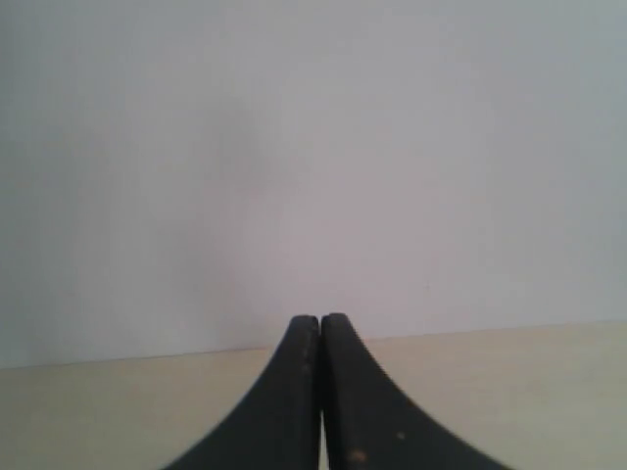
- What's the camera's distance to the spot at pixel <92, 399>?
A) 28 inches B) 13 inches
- A
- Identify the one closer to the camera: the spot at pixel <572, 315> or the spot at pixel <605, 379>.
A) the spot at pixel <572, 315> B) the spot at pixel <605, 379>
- B
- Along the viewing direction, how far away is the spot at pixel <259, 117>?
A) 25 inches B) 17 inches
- A
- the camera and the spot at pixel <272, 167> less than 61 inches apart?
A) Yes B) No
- A
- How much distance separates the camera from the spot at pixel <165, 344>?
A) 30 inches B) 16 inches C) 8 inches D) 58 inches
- A
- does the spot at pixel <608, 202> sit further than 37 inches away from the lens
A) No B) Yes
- A
